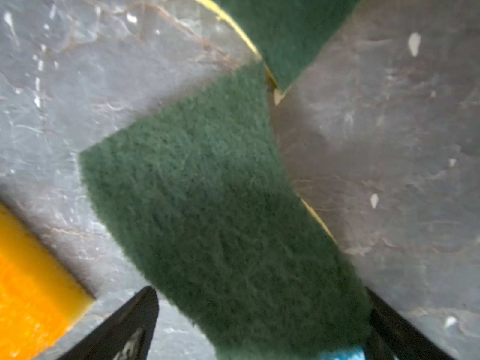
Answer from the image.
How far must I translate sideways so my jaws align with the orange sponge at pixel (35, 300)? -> Left 96mm
